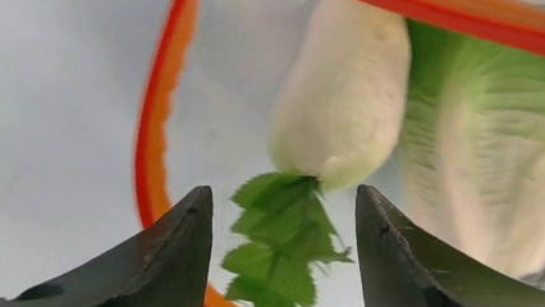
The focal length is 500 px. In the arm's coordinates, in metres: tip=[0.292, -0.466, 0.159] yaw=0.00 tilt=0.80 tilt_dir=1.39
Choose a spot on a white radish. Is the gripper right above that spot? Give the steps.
White radish: at (343, 90)
Going straight down, the gripper lands at: (270, 179)
Offset right in the picture ≈ 0.030 m
Offset up in the picture ≈ 0.030 m
Picture right, in the arm's axes = (cos(yaw), sin(yaw)) = (cos(0.00), sin(0.00)) = (1.000, 0.000)
Picture up, in the arm's axes = (-sin(yaw), cos(yaw)) = (0.000, 1.000)
Move = offset right * picture right + offset up * picture up = 0.030 * (1.000, 0.000) + 0.030 * (0.000, 1.000) = (0.030, 0.030) m
New position = tip + move = (0.292, -0.466) + (0.030, 0.030) = (0.322, -0.436) m
Length of the move = sqrt(0.030^2 + 0.030^2) = 0.042 m
Lined up (within 0.02 m)? 0.042 >= 0.02, so no
